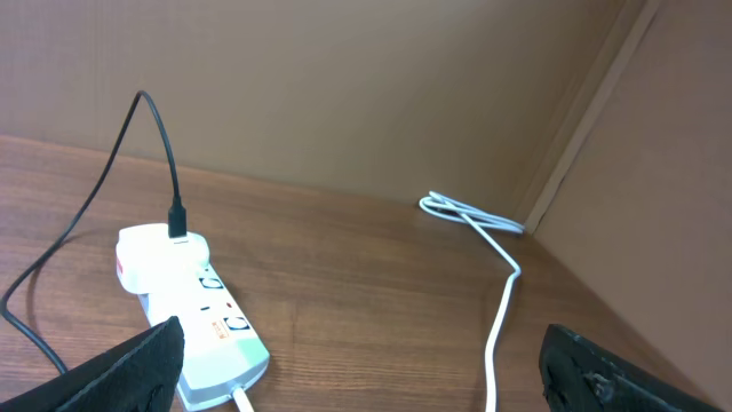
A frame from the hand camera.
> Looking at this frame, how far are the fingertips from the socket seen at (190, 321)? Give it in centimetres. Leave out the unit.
24.4
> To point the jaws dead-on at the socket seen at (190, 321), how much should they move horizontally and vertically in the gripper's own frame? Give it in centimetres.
left 13.6, then down 13.2
